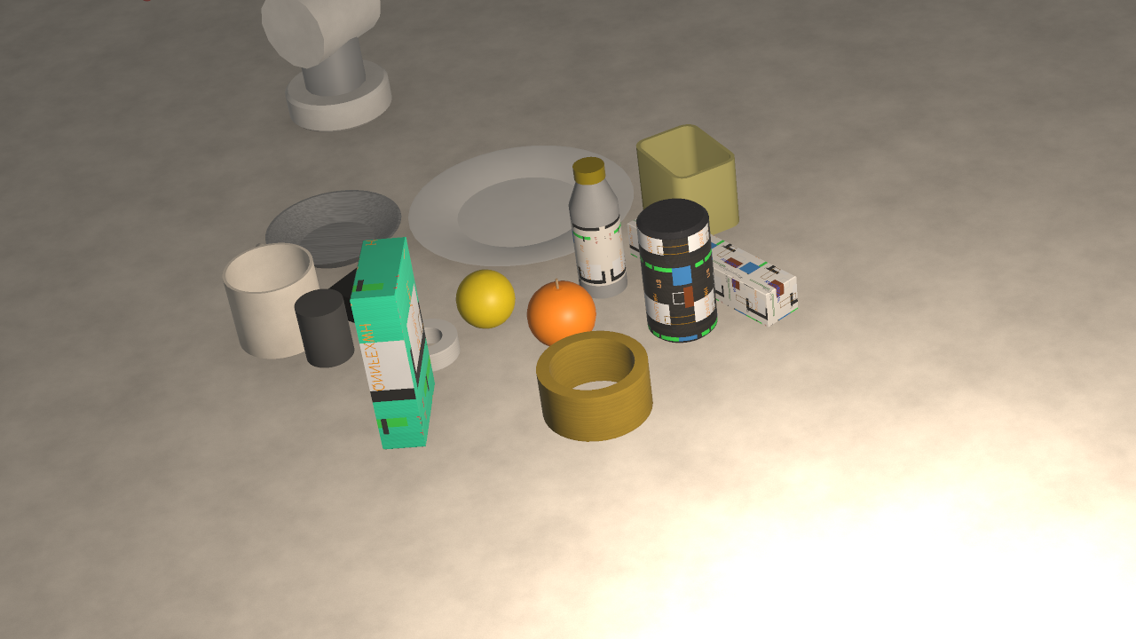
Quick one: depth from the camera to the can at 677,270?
5.6 ft

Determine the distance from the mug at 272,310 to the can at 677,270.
1.3 ft

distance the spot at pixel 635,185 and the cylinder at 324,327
1.3 ft

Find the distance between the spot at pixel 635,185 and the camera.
6.5 ft

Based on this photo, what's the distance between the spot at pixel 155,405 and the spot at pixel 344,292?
0.7 ft

